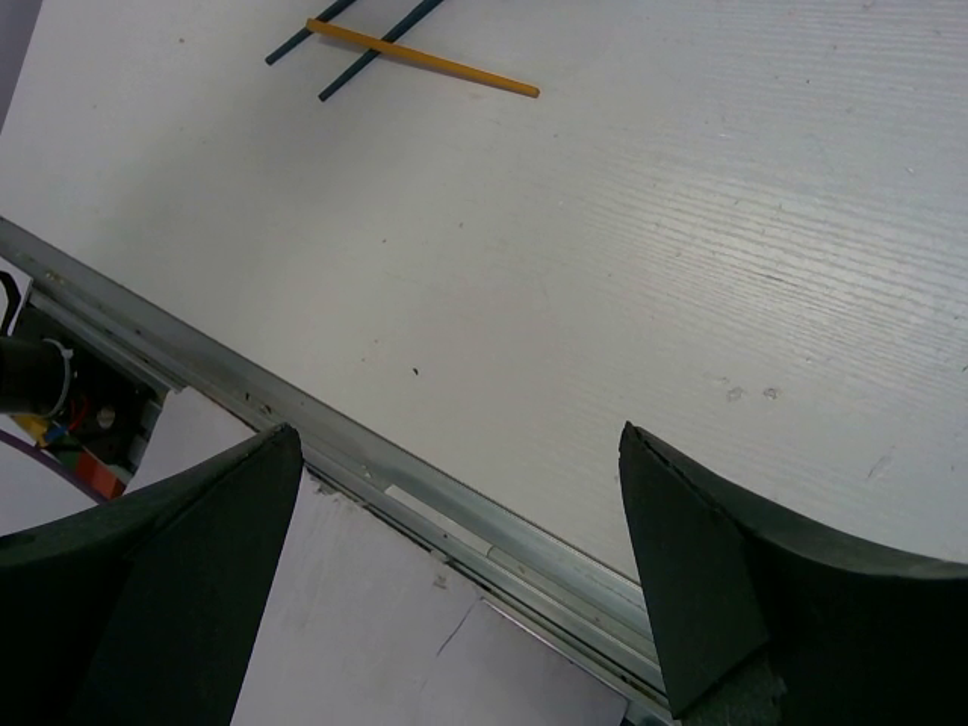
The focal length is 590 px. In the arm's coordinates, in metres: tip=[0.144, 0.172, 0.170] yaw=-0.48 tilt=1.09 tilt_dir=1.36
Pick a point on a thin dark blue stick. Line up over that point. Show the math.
Thin dark blue stick: at (335, 86)
Going straight down, the gripper lands at: (621, 447)
Gap right in the picture ~ -0.186 m
Gap up in the picture ~ 0.243 m
Picture right, in the arm's axes = (cos(yaw), sin(yaw)) = (cos(-0.48), sin(-0.48)) = (0.887, -0.462)
Picture up, in the arm's axes = (-sin(yaw), cos(yaw)) = (0.462, 0.887)
Move = gap right * picture right + gap up * picture up = -0.186 * (0.887, -0.462) + 0.243 * (0.462, 0.887) = (-0.053, 0.301) m
New position = tip + move = (0.144, 0.172) + (-0.053, 0.301) = (0.091, 0.473) m
Length of the move = sqrt((-0.053)**2 + 0.301**2) = 0.306 m
Lined up before the move (within 0.02 m)? 0.306 >= 0.02, so no
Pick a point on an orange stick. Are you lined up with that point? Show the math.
Orange stick: at (318, 26)
Going straight down, the gripper lands at: (621, 447)
Gap right in the picture ~ -0.199 m
Gap up in the picture ~ 0.290 m
Picture right, in the arm's axes = (cos(yaw), sin(yaw)) = (cos(-0.48), sin(-0.48)) = (0.887, -0.462)
Picture up, in the arm's axes = (-sin(yaw), cos(yaw)) = (0.462, 0.887)
Move = gap right * picture right + gap up * picture up = -0.199 * (0.887, -0.462) + 0.290 * (0.462, 0.887) = (-0.043, 0.349) m
New position = tip + move = (0.144, 0.172) + (-0.043, 0.349) = (0.101, 0.521) m
Length of the move = sqrt((-0.043)**2 + 0.349**2) = 0.352 m
Lined up (within 0.02 m)? 0.352 >= 0.02, so no
